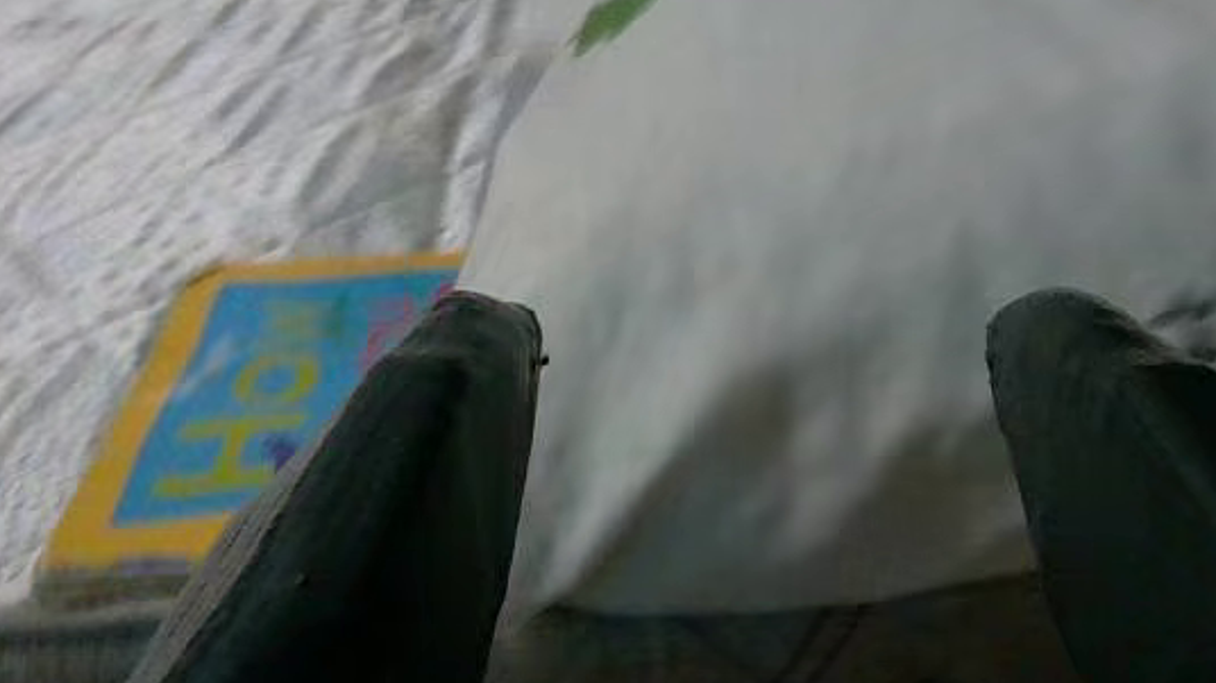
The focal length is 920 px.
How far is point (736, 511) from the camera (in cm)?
23.5
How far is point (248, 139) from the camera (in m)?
0.545
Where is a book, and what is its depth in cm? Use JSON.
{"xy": [250, 400], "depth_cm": 36.5}
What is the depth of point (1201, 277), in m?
0.213
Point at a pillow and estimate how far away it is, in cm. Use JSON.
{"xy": [942, 162], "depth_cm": 22.5}
